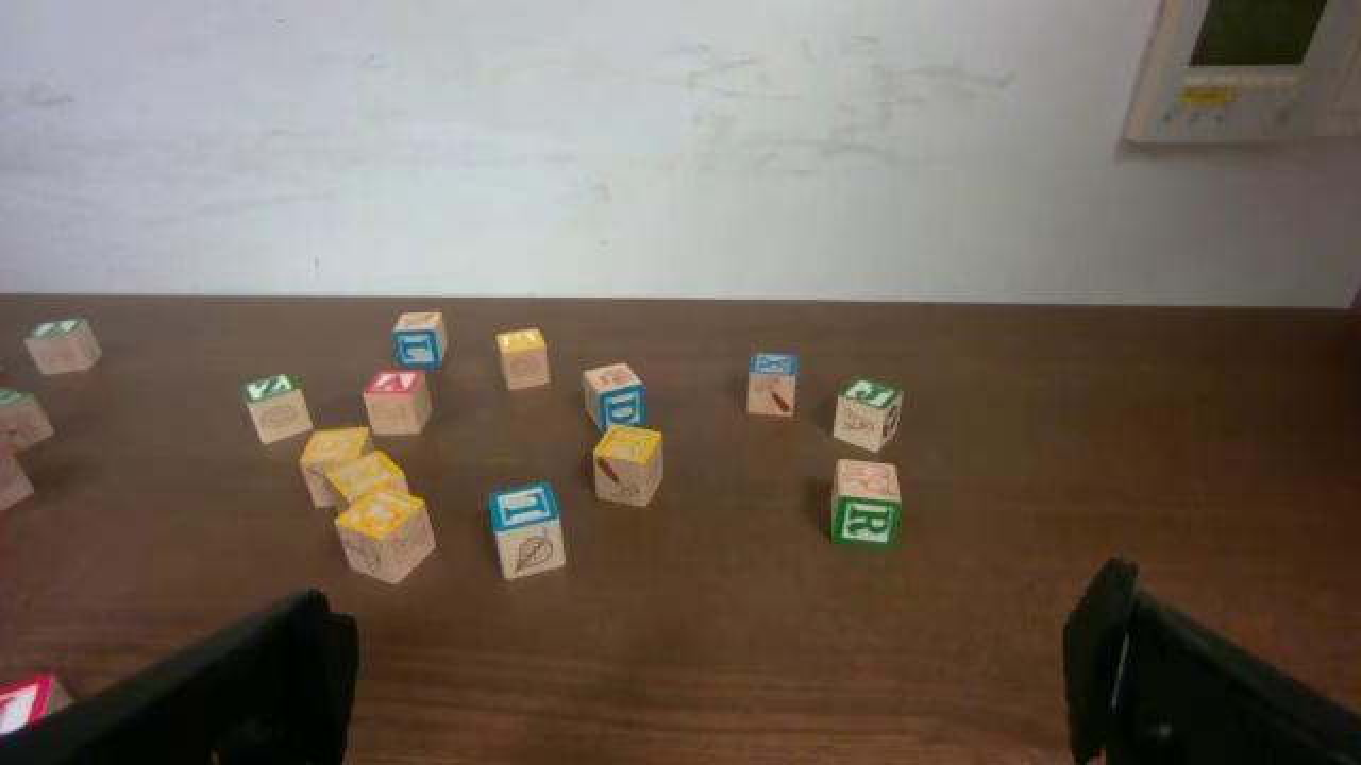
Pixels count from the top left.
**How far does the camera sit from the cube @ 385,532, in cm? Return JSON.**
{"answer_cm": 31.7}

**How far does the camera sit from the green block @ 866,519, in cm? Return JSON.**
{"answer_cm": 33.9}

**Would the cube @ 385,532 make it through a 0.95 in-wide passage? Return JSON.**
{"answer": false}

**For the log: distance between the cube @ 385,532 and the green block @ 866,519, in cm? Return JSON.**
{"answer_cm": 22.9}

